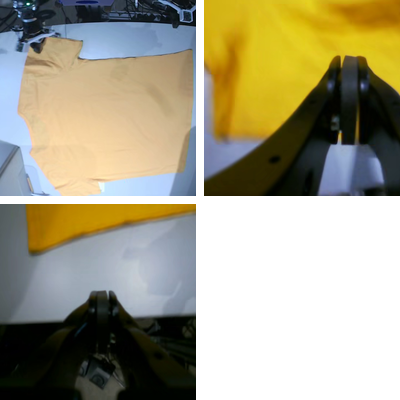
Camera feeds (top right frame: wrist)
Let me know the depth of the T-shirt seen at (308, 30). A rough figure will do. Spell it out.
one hundred eighty-seven millimetres
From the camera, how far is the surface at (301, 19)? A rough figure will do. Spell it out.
one hundred ninety millimetres
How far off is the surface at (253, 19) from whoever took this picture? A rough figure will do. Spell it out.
two hundred six millimetres
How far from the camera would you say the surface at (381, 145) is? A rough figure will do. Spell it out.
seventy-eight millimetres
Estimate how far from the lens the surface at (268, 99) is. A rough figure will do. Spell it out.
one hundred ninety-nine millimetres
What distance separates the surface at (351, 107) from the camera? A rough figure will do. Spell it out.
ninety millimetres
